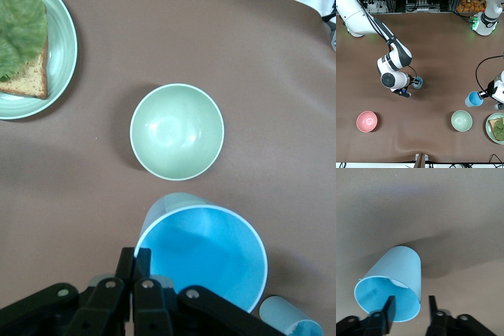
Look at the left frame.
Give me the range from the camera to the point at [31, 22]. Use inches. Tell me briefly.
Its depth is about 13.6 inches.
Give me the range from the camera to the green bowl @ [176, 131]. Use inches. Tell me briefly.
Its depth is about 16.8 inches.
Give me the range from the camera to the point at [150, 135]. Use inches. Tell me briefly.
Its depth is about 16.3 inches.
Give me the range from the camera to the point at [133, 188]. Use inches. Tell me briefly.
Its depth is about 17.1 inches.
